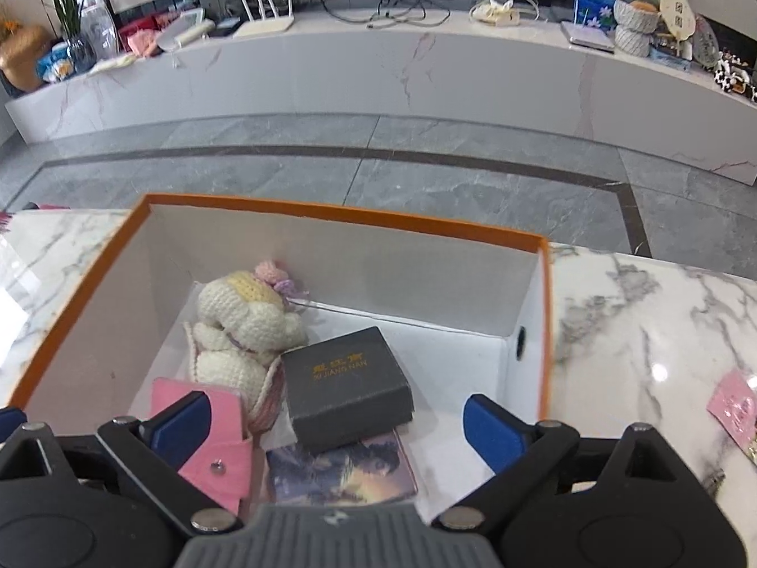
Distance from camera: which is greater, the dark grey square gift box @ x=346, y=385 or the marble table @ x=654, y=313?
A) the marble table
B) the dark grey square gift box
A)
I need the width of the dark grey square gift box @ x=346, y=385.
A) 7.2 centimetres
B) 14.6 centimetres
A)
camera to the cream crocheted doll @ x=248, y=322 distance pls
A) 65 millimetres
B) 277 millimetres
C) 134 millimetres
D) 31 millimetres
B)
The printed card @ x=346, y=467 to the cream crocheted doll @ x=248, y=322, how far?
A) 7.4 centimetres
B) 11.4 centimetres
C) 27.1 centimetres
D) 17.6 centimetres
B)
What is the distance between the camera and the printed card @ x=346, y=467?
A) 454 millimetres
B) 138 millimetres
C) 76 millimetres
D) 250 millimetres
D)
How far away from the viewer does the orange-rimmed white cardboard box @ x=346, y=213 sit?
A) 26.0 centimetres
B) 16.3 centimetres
A)
